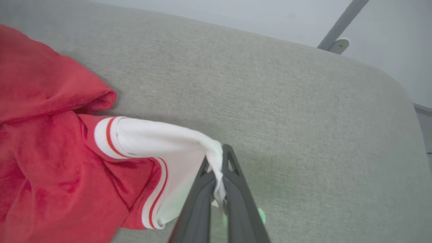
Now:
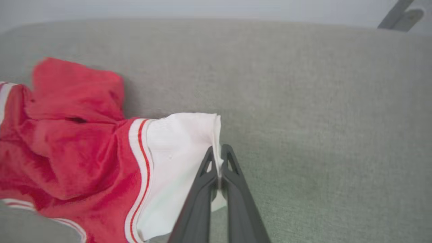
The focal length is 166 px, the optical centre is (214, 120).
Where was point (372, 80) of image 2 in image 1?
[307, 84]
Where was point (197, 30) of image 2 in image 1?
[162, 24]
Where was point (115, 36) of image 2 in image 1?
[71, 17]
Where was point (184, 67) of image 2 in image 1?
[146, 56]
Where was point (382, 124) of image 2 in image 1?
[313, 118]
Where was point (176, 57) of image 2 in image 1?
[138, 46]
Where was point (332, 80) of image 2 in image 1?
[277, 81]
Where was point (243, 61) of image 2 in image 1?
[204, 57]
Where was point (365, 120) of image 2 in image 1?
[301, 115]
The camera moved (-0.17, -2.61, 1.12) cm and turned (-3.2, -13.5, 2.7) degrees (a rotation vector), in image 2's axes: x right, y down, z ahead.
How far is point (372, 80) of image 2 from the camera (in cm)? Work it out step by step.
Match in image 1: (307, 84)
Lens distortion: too large to triangulate
Depth ≈ 19.8 cm
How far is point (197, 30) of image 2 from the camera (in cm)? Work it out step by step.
Match in image 1: (162, 24)
Lens distortion: small
Without the rotation = (162, 24) rotated by (3.2, 13.5, -2.7) degrees = (197, 18)
Shift in y = 18 - 30 = -12 px
Pixels from centre = 18 - 120 = -102 px
Depth = (focal length · move down - pixels from centre · move ahead) / shift = (166 · (-2.61) - (-102) · 1.12) / (-12) = (-433.26 - (-114.24)) / (-12) = -319.02 / (-12) = 26.6 cm
